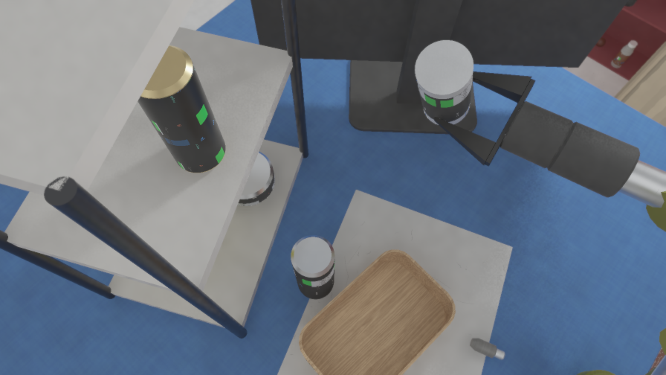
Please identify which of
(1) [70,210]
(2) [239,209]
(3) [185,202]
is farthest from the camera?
(2) [239,209]

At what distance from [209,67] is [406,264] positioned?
37.6 centimetres

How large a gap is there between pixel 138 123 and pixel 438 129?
18.75 inches

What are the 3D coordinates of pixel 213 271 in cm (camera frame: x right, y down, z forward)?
(-17.2, 12.1, 65.3)

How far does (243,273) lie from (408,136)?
0.353 m

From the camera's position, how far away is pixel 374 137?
30.35 inches

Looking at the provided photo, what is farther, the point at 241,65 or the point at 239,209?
the point at 239,209

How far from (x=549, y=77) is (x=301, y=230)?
533mm

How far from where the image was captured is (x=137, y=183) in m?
0.461

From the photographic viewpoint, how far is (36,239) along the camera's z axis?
435 millimetres

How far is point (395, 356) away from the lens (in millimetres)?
618

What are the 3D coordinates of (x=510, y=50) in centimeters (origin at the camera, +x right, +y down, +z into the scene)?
(27.3, -21.1, 69.9)

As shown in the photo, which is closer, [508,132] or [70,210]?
[70,210]

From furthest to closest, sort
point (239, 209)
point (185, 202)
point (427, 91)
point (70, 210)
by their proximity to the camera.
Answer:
1. point (239, 209)
2. point (427, 91)
3. point (185, 202)
4. point (70, 210)

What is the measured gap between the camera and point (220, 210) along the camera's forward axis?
0.449 metres

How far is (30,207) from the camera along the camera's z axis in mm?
449

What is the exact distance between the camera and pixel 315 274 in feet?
1.753

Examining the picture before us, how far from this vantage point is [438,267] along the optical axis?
674 mm

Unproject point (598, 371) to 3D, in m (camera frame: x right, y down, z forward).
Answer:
(0.342, 0.237, 0.584)

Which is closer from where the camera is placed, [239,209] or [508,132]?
[508,132]

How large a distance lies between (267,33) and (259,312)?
41.2 centimetres

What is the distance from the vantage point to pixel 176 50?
0.363 m

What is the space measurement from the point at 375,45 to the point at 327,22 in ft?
0.281
